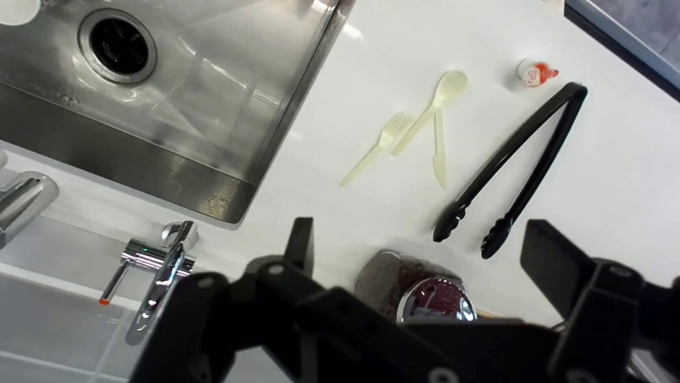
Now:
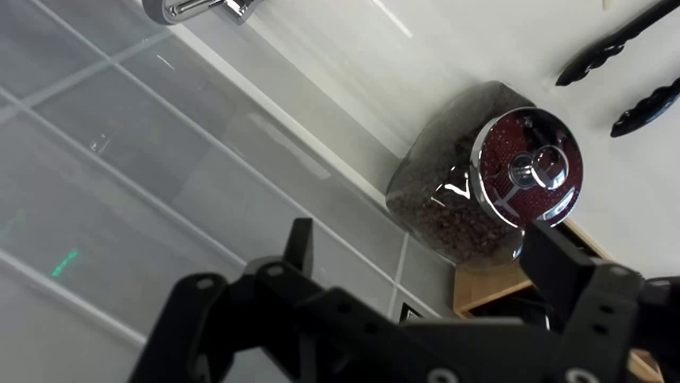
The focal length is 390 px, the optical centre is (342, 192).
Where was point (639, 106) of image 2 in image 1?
[491, 233]
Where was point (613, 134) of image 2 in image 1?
[483, 256]
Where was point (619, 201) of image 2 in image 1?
[508, 287]
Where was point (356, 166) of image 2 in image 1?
hidden
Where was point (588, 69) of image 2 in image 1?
[450, 229]
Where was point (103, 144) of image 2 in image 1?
out of view
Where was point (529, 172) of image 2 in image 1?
hidden
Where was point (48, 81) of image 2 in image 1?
out of view
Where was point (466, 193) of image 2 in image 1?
hidden
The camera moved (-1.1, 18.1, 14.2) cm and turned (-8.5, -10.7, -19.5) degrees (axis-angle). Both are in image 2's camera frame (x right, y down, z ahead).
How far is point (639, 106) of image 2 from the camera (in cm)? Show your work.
Match in image 1: (491, 233)
Lens distortion: small
With the camera's turn undone = (491, 233) rotated by (8.5, 10.7, 19.5) degrees = (563, 241)
Shift in y = 241 − 106 = 135 px
Pixels from centre = 241 − 192 = 49 px
Depth = (focal length × move down − pixels from centre × move ahead) ÷ shift = (390 × 18.1 − 49 × 14.2) ÷ 135 = (7059 − 695.8) ÷ 135 = 6363.2 ÷ 135 = 47.1 cm
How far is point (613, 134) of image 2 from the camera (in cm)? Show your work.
Match in image 1: (483, 256)
Lens distortion: small
With the camera's turn undone = (483, 256) rotated by (8.5, 10.7, 19.5) degrees = (544, 260)
Shift in y = 260 − 134 = 126 px
Pixels from centre = 260 − 192 = 68 px
Depth = (focal length × move down − pixels from centre × move ahead) ÷ shift = (390 × 18.1 − 68 × 14.2) ÷ 126 = (7059 − 965.6) ÷ 126 = 6093.4 ÷ 126 = 48.4 cm
